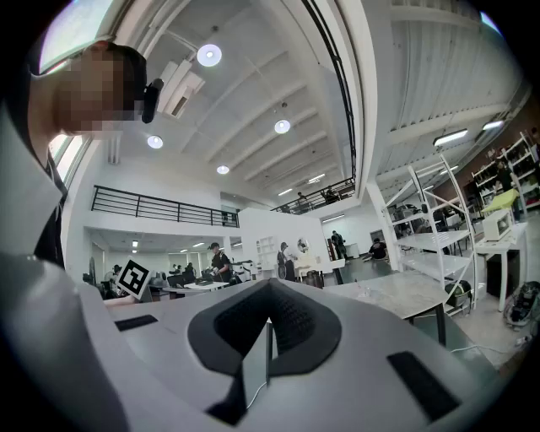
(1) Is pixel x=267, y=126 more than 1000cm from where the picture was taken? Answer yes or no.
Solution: no
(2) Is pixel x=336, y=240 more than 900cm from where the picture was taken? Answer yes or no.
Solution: no
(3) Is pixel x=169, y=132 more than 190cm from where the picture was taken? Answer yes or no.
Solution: yes
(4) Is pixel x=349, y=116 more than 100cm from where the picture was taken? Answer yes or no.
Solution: yes
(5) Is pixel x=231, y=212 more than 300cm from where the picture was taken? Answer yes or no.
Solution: yes
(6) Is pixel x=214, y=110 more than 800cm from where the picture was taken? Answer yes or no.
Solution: no
